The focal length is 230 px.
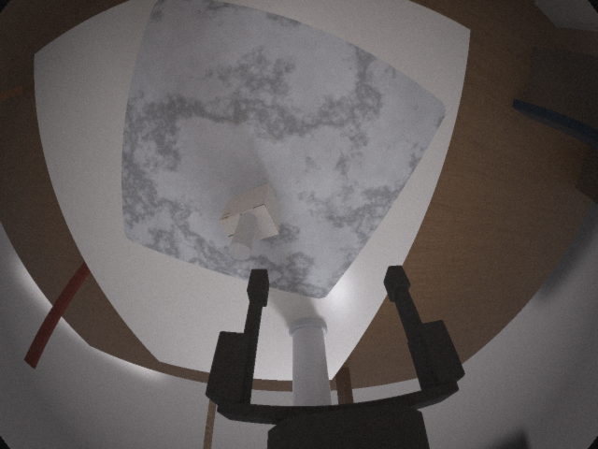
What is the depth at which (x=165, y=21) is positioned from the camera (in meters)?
0.164

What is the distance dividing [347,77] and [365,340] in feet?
8.737

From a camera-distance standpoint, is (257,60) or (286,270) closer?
(257,60)

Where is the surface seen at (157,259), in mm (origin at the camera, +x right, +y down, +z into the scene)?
(-272, 67, 375)

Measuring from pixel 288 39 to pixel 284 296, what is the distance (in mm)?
423

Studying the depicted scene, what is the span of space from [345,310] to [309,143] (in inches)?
14.12

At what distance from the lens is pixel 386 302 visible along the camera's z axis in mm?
1894

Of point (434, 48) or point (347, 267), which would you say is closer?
point (434, 48)

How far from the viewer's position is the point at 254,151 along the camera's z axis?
0.273 meters

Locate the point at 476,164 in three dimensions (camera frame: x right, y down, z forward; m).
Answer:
(1.180, -0.399, 1.149)

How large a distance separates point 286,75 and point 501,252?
2515 millimetres

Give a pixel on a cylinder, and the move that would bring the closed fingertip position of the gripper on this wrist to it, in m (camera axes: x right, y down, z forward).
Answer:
[243,237], offset (-0.073, -0.022, 0.070)

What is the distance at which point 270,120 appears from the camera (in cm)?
25.1

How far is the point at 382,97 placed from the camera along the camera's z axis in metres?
0.235

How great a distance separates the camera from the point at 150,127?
243 millimetres

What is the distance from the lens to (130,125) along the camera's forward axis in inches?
9.32

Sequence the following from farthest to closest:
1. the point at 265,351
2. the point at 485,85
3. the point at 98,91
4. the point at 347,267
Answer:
the point at 485,85
the point at 265,351
the point at 347,267
the point at 98,91

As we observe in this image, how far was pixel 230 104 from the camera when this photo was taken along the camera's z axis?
237mm
